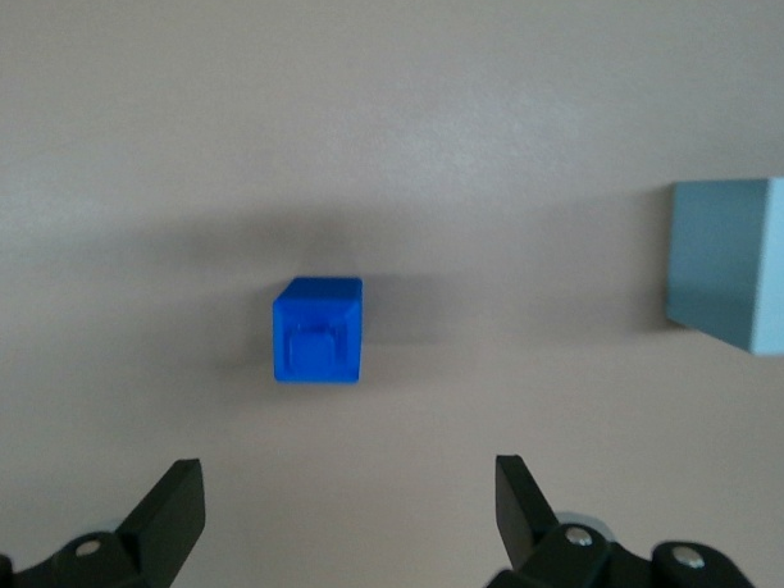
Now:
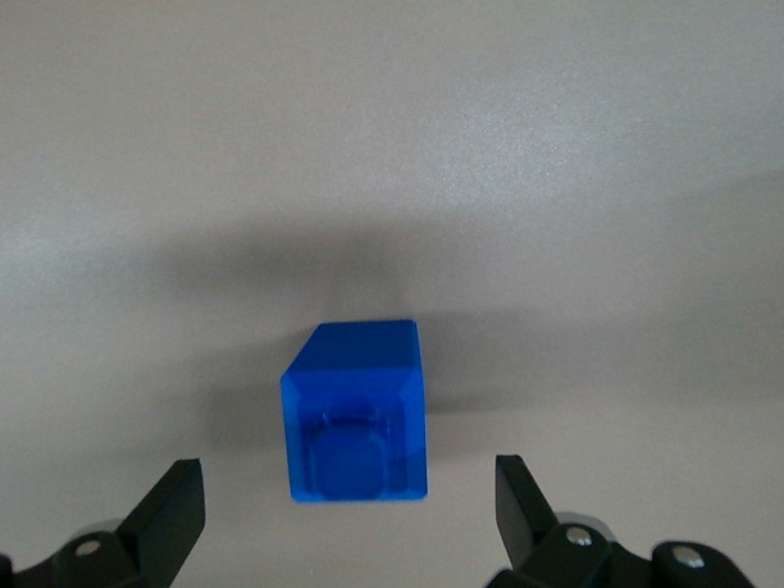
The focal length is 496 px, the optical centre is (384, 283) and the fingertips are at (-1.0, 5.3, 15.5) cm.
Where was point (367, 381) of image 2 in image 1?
[326, 306]
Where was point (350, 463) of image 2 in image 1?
[313, 353]
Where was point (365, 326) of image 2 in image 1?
[327, 279]
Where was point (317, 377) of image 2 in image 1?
[295, 303]
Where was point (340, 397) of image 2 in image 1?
[309, 316]
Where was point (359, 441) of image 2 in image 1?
[319, 340]
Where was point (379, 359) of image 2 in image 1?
[335, 296]
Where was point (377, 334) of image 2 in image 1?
[335, 285]
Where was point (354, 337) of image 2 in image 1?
[319, 285]
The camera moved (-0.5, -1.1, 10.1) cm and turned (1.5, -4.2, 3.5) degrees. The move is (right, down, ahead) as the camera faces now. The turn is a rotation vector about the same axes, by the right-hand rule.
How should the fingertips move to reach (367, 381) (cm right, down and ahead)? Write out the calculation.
In image 1: (326, 306)
Lens distortion: small
Corrected for the turn = (326, 306) rotated by (-1.5, 4.2, -3.5) degrees = (364, 321)
Shift in y = 321 - 381 = -60 px
Pixels from centre = 321 - 283 = 38 px
Depth = (focal length · move down - pixels from centre · move ahead) / shift = (496 · (-1.1) - 38 · 10.1) / (-60) = (-545.6 - 383.8) / (-60) = -929.4 / (-60) = 15.5 cm
Right of the camera = (x - centre x) · depth / focal length = (367 - 384) · 15.5 / 496 = -0.5 cm
Down from the camera = (y - centre y) · depth / focal length = (381 - 283) · 15.5 / 496 = 3.1 cm
Offset = (right, down, depth) - fingertips = (-0.5, 3.1, 15.5) - (-1.0, 5.3, 15.5) = (0.5, -2.2, 0.0) cm
Between the fingers? no
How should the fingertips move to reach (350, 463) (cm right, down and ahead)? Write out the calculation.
In image 1: (313, 353)
Lens distortion: small
Corrected for the turn = (313, 353) rotated by (-1.5, 4.2, -3.5) degrees = (354, 369)
Shift in y = 369 - 463 = -94 px
Pixels from centre = 369 - 283 = 86 px
Depth = (focal length · move down - pixels from centre · move ahead) / shift = (496 · (-1.1) - 86 · 10.1) / (-94) = (-545.6 - 868.6) / (-94) = -1414.2 / (-94) = 15.0 cm
Right of the camera = (x - centre x) · depth / focal length = (350 - 384) · 15.0 / 496 = -1.0 cm
Down from the camera = (y - centre y) · depth / focal length = (463 - 283) · 15.0 / 496 = 5.4 cm
Offset = (right, down, depth) - fingertips = (-1.0, 5.4, 15.0) - (-1.0, 5.3, 15.5) = (0.0, 0.1, -0.5) cm
Between the fingers? yes
